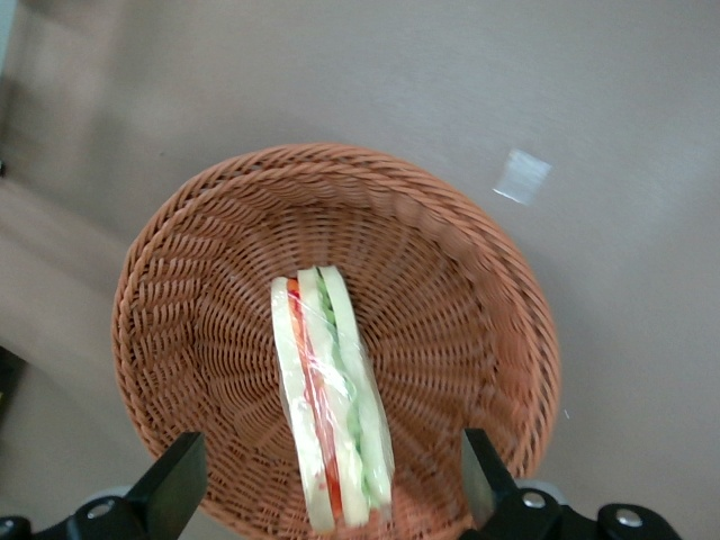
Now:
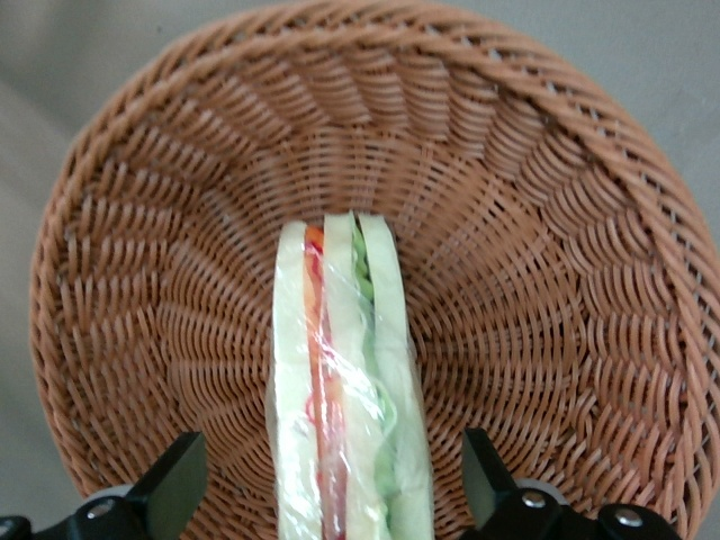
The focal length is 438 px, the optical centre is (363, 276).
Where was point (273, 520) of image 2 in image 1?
[300, 477]
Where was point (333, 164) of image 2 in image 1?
[297, 233]
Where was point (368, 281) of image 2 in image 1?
[331, 311]
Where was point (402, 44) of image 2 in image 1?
[325, 171]
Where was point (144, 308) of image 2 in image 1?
[185, 347]
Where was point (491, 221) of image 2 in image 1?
[407, 256]
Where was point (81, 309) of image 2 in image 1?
[146, 356]
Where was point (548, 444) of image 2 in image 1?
[472, 393]
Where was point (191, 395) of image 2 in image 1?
[229, 402]
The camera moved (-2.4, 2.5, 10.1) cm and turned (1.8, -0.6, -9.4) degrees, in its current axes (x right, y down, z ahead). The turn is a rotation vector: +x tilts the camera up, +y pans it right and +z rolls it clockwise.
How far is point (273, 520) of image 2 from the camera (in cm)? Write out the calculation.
Match in image 1: (300, 477)
Lens distortion: small
Without the rotation = (300, 477) rotated by (-1.8, 0.6, 9.4) degrees = (270, 481)
Disparity in y = 481 - 520 = -39 px
Pixels from centre = 481 - 276 = 205 px
Depth = (focal length * move down - pixels from centre * move ahead) / disparity = (438 * 2.5 - 205 * 10.1) / (-39) = (1095 - 2070.5) / (-39) = -975.5 / (-39) = 25.0 cm
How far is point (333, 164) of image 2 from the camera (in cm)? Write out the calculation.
Match in image 1: (297, 233)
Lens distortion: small
Without the rotation = (297, 233) rotated by (-1.8, 0.6, 9.4) degrees = (309, 237)
Disparity in y = 237 - 164 = 73 px
Pixels from centre = 237 - 276 = -39 px
Depth = (focal length * move down - pixels from centre * move ahead) / disparity = (438 * 2.5 - (-39) * 10.1) / 73 = (1095 - (-393.9)) / 73 = 1488.9 / 73 = 20.4 cm
